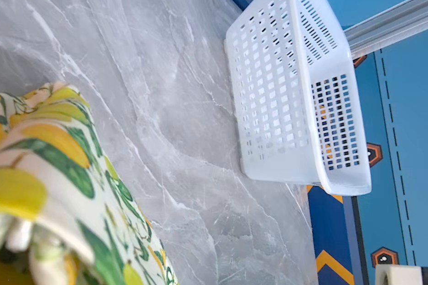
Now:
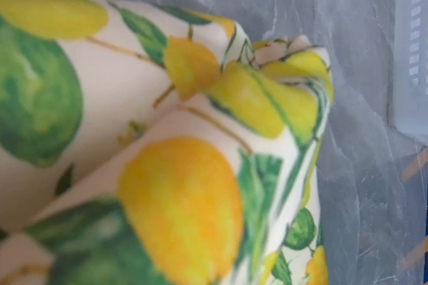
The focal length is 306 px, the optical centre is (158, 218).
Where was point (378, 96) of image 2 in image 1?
[225, 155]
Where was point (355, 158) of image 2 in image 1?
[202, 207]
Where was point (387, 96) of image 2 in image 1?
[237, 153]
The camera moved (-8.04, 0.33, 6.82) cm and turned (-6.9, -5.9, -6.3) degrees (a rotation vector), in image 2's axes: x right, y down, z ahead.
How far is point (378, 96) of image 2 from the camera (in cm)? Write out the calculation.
In image 1: (225, 155)
Lens distortion: small, but non-square pixels can throw off triangulation
Estimated depth ≈ 29.7 cm
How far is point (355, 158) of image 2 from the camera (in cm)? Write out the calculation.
In image 1: (202, 207)
Lens distortion: small
Corrected for the turn = (202, 207) rotated by (6.9, 5.9, 6.3) degrees = (238, 176)
Disparity in x = 238 - 355 = -117 px
Pixels from centre = 238 - 158 = 80 px
Depth = (focal length * move right - pixels from centre * move ahead) / disparity = (306 * (-8.04) - 80 * 6.82) / (-117) = (-2460.24 - 545.6) / (-117) = -3005.84 / (-117) = 25.7 cm
